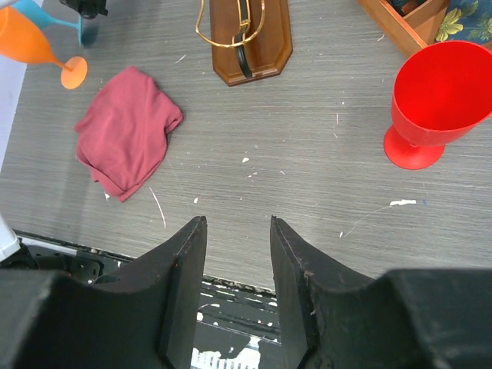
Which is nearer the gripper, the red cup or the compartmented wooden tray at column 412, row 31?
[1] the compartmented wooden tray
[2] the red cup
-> 2
